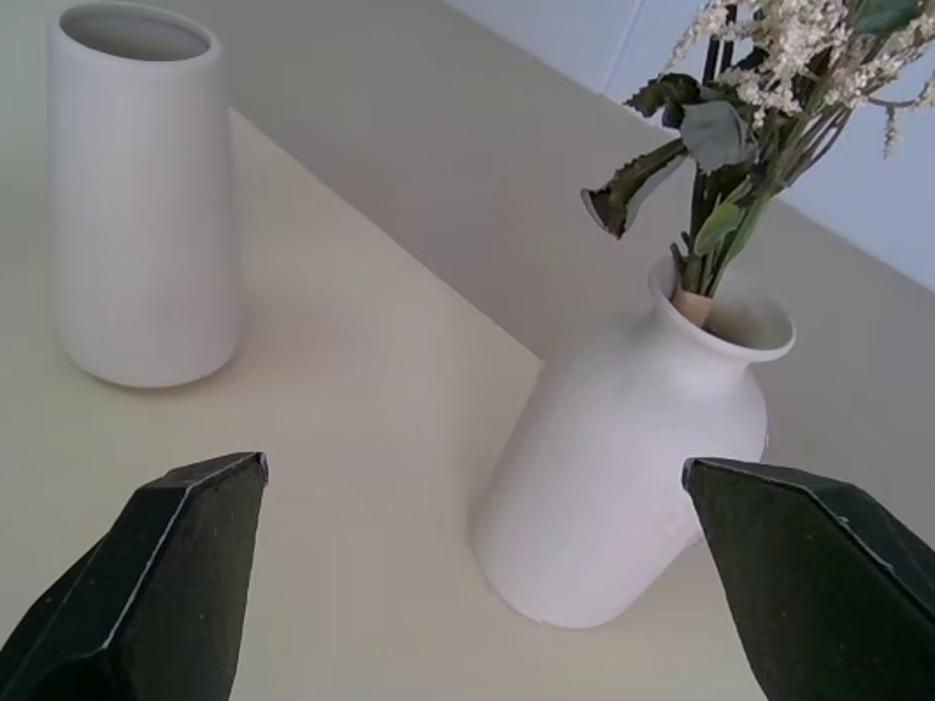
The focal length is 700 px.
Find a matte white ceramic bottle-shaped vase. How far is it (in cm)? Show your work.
Pixel: (588, 512)
Opposite edges: (507, 600), (751, 286)
Size in pixels = √((751 − 507)² + (600 − 286)²) = 398 px
Real size ≈ 14.8 cm
Distance = focal length × real size / size in pixels = 700 × 14.8 / 398 = 26.0 cm
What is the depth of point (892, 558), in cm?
6.6
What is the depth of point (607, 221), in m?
0.175
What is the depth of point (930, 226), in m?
0.557
